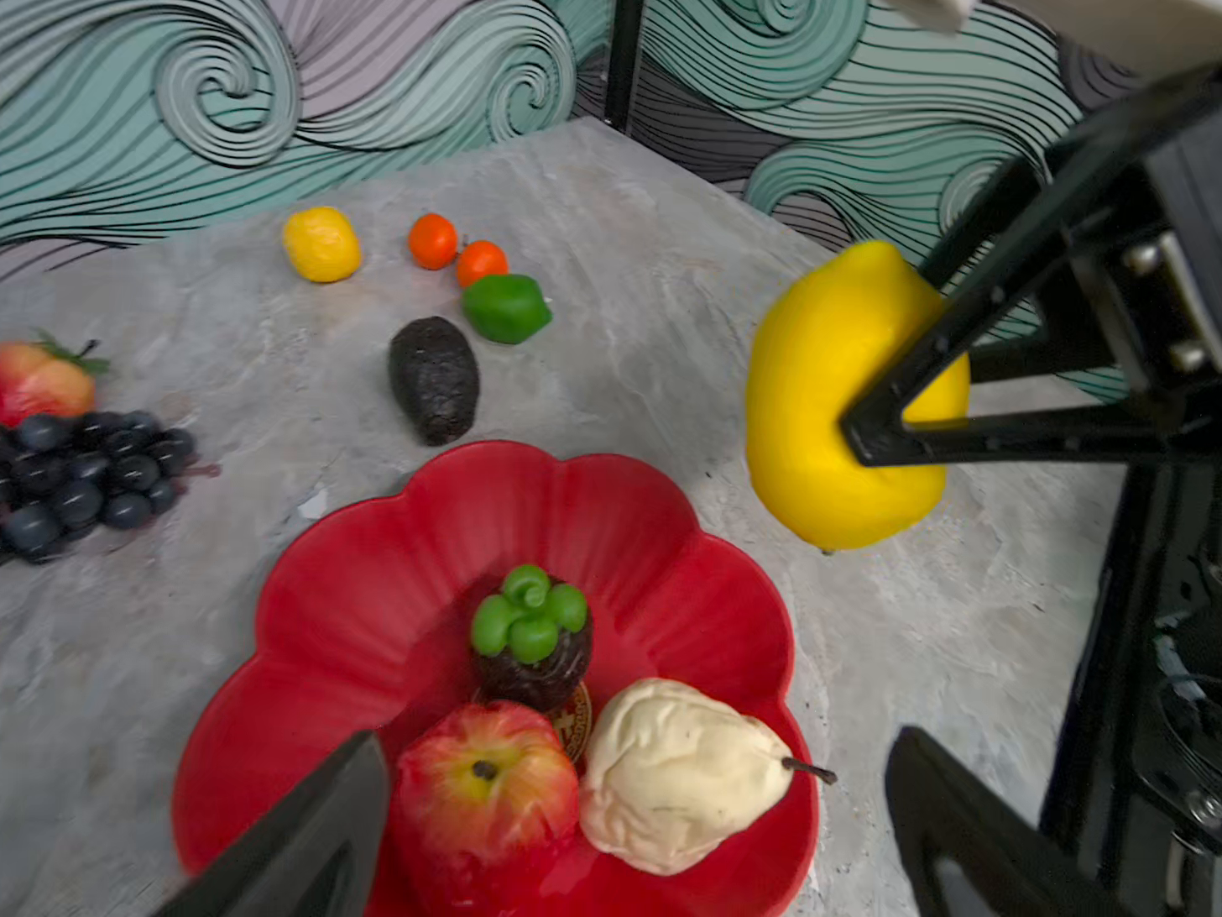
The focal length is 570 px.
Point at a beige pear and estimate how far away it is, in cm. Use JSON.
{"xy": [678, 772], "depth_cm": 21.2}
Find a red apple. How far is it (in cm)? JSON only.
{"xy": [485, 789], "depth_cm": 20.0}
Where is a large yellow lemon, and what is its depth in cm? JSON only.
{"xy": [825, 397], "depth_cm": 15.4}
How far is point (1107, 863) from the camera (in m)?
0.28
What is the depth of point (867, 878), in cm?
25.9
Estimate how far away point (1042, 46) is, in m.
0.51
